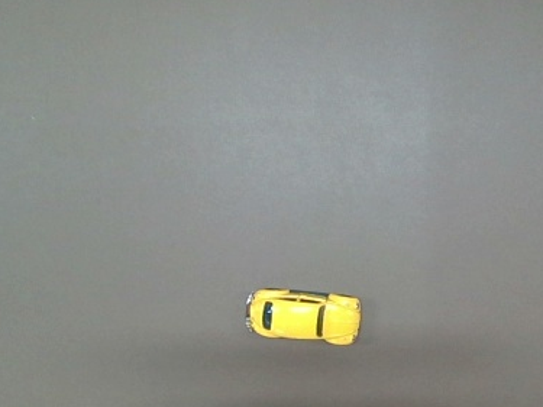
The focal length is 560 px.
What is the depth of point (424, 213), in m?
0.549
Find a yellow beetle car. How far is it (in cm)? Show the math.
Location: (293, 315)
Endpoints: (247, 309), (359, 321)
Size in the image = √((359 - 247)² + (321 - 309)²) = 113 px
Real size ≈ 10.7 cm
Distance = focal length × real size / size in the image = 560 × 10.7 / 113 = 53.0 cm
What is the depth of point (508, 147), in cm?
54.5
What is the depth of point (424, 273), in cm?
55.3
